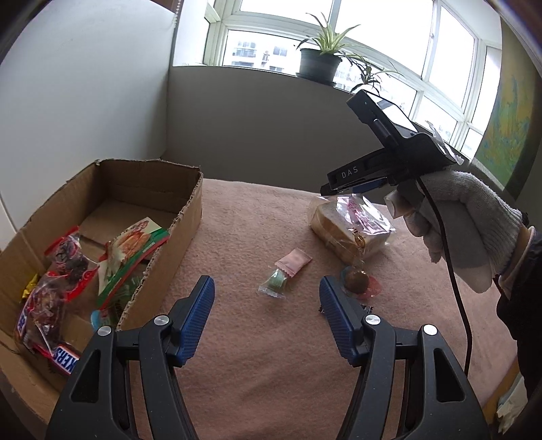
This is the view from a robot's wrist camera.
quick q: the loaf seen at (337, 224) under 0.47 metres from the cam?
Yep
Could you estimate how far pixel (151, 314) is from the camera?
0.126 metres
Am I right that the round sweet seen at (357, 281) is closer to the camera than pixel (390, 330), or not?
Nope
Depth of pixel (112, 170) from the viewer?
0.210 metres
